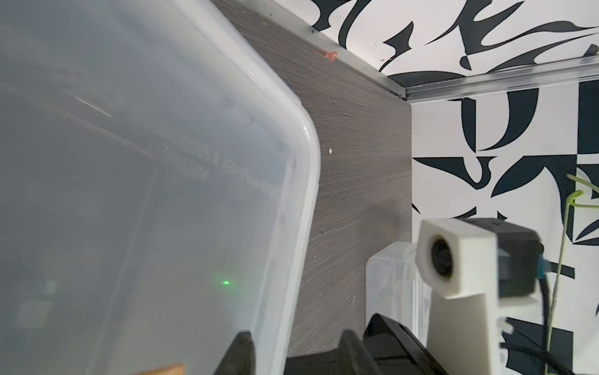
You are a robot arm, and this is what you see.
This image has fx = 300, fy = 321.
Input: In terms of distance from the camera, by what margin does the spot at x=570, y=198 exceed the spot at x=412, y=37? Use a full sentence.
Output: The difference in camera distance, the spot at x=570, y=198 minus the spot at x=412, y=37, is 0.151 m.
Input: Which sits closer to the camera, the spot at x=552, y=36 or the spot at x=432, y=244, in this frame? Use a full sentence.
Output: Weighing the spot at x=552, y=36 against the spot at x=432, y=244 for camera distance, the nearer is the spot at x=432, y=244.
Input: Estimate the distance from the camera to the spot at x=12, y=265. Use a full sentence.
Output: The scene depth at the spot at x=12, y=265 is 0.127 m.
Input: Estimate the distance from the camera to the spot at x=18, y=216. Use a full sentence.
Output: The scene depth at the spot at x=18, y=216 is 0.128 m.
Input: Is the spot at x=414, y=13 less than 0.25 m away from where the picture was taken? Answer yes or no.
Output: no
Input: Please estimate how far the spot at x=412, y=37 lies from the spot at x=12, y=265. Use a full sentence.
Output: The distance from the spot at x=412, y=37 to the spot at x=12, y=265 is 0.491 m.
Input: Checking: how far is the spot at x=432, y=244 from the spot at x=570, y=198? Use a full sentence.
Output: Going straight from the spot at x=432, y=244 to the spot at x=570, y=198 covers 0.636 m.
